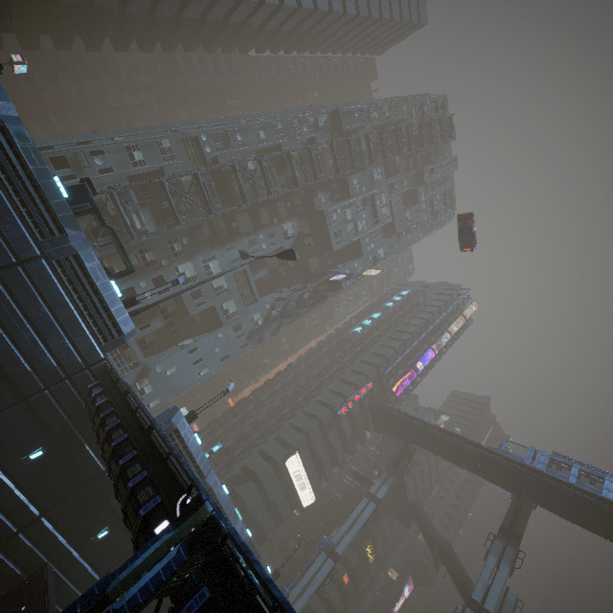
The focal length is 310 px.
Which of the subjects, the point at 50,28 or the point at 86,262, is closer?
the point at 86,262

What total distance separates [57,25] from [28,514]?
4153 centimetres

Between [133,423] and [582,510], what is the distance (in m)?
45.5

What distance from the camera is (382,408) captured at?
50875 mm

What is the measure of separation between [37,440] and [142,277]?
18.0 m

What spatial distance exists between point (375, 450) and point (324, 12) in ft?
249

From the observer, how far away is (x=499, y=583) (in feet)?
107

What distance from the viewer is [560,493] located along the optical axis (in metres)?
34.0

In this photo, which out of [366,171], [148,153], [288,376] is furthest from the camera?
[288,376]

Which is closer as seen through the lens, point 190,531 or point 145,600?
point 145,600

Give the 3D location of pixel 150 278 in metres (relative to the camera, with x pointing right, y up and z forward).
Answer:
(-15.85, 2.88, 31.20)

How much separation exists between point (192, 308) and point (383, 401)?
42.0 metres

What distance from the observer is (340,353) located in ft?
206

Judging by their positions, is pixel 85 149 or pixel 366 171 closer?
pixel 85 149

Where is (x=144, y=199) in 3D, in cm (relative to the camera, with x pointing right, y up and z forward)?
(-1660, 1092, 3134)

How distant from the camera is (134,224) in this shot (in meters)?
27.4

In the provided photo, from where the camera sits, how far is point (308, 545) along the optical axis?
167 feet

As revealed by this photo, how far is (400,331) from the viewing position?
63.8 metres

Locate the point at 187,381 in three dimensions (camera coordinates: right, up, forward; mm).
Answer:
(-13593, -8571, 34938)

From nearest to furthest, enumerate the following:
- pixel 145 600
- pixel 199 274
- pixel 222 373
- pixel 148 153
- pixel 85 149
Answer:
1. pixel 145 600
2. pixel 85 149
3. pixel 148 153
4. pixel 199 274
5. pixel 222 373

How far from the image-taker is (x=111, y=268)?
1139 inches

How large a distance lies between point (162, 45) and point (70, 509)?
50.2 meters

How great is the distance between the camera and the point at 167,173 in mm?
29594
